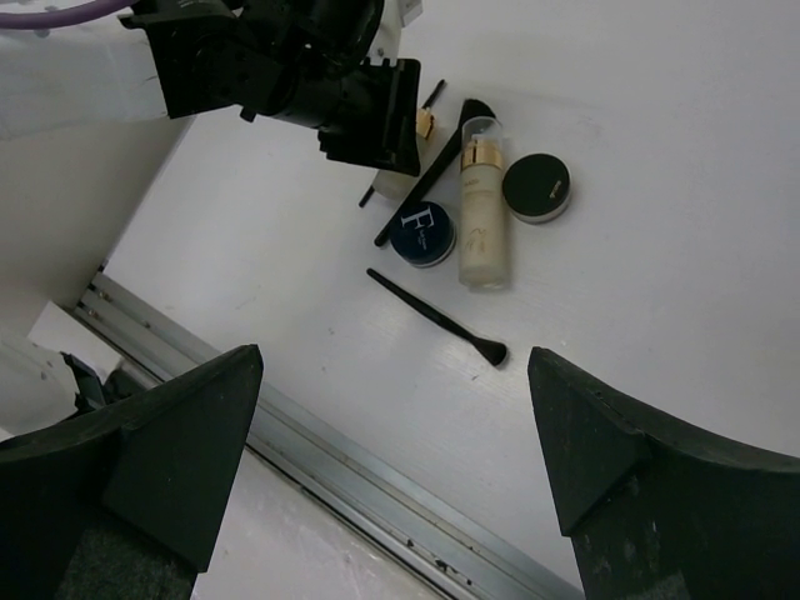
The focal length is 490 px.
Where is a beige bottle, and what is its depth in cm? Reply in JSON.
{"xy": [481, 246], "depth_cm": 44.4}
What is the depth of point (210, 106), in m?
0.31
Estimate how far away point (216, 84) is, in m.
0.30
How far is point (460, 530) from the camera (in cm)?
41.7
